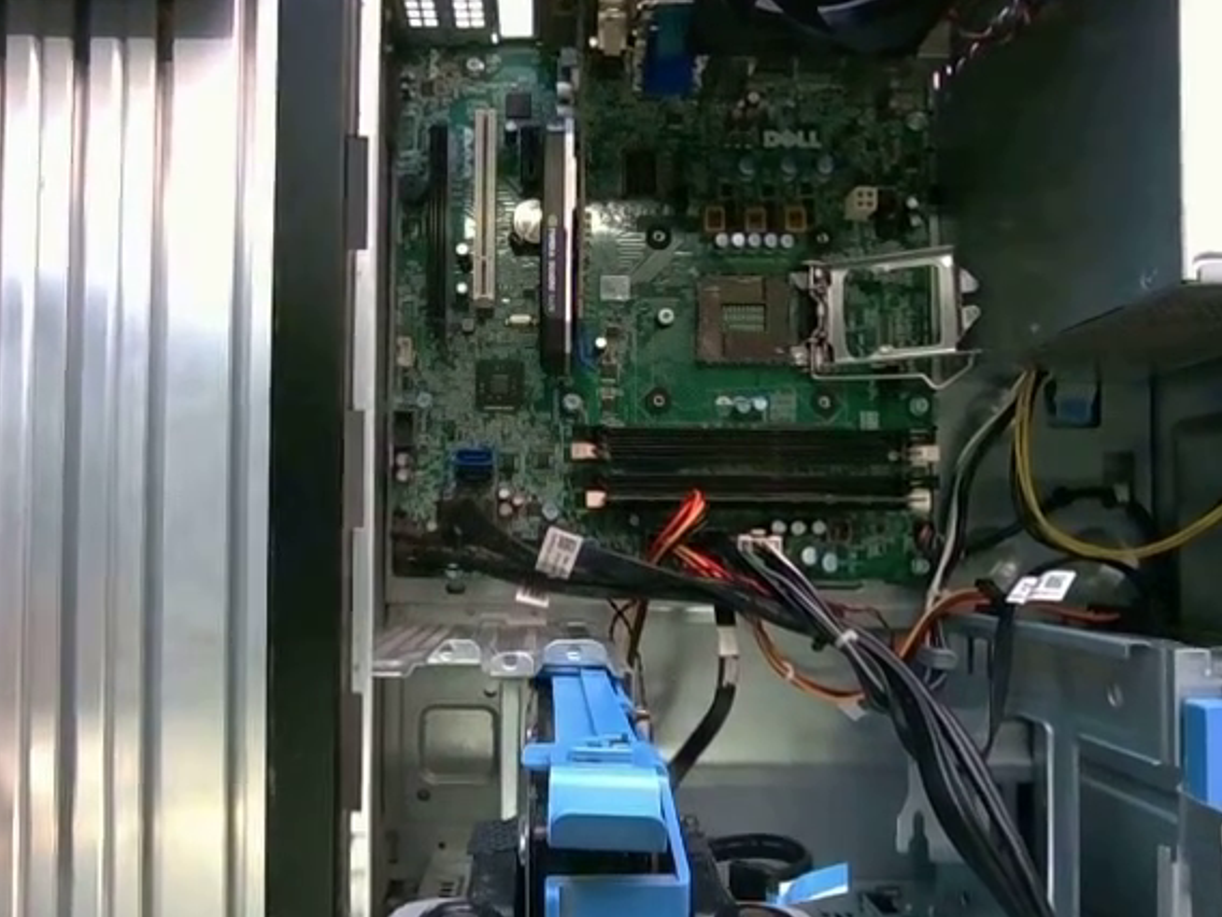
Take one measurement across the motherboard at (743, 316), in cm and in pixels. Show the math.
Real size ≈ 24.4 cm
Endpoints: (395, 305), (956, 324)
Apparent size = √((956 − 395)² + (324 − 305)²) = 561 px
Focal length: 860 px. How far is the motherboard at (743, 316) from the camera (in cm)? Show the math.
Depth = focal length × real size ÷ apparent size = 860 × 24.4 ÷ 561 = 37.4 cm
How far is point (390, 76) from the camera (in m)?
0.388
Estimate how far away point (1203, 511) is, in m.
0.364
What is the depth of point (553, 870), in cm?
12.6
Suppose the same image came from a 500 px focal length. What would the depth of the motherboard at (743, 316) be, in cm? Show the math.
Depth = focal length × real size ÷ apparent size = 500 × 24.4 ÷ 561 = 21.7 cm
